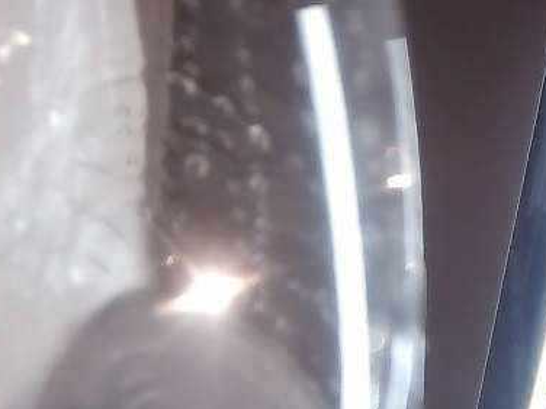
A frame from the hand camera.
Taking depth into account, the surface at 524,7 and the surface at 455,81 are 0.066 meters apart.
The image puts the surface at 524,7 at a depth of 0.491 meters.
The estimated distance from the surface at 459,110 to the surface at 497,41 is 0.053 meters.
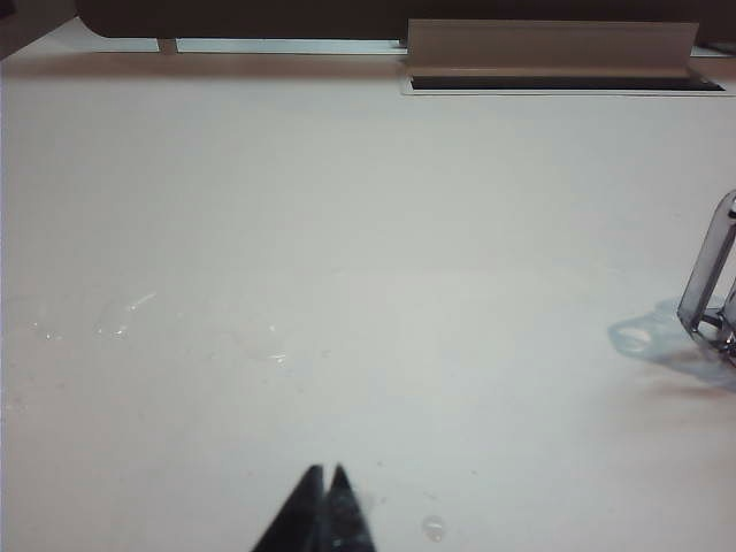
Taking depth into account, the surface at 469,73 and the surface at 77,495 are 0.623 meters apart.
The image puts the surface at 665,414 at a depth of 0.252 meters.
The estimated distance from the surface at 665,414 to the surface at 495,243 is 0.154 meters.
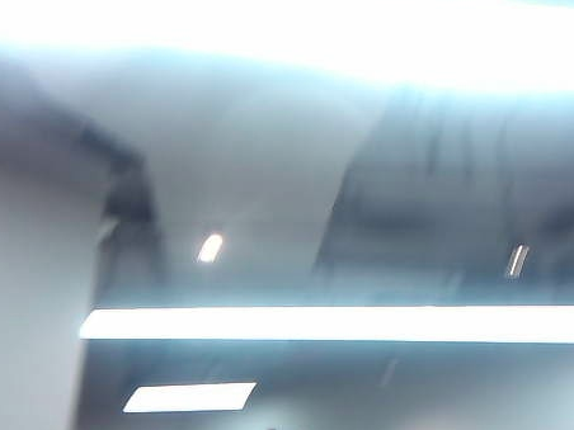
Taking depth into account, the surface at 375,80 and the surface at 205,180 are 1.026 meters apart.
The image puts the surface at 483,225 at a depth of 3.040 meters.
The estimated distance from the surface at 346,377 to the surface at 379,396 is 0.244 meters.
